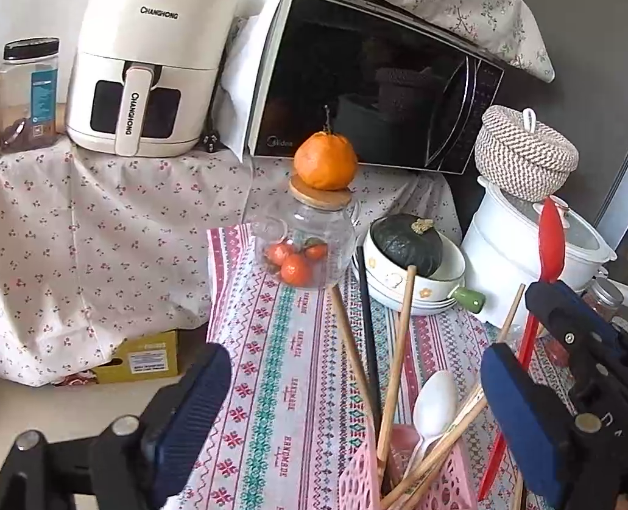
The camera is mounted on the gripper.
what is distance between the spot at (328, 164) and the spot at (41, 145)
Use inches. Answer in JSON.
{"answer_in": 16.6}

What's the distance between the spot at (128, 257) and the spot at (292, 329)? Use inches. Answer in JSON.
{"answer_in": 12.5}

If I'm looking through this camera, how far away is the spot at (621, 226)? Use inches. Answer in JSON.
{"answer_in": 21.7}

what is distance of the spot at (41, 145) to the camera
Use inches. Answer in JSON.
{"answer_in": 16.6}

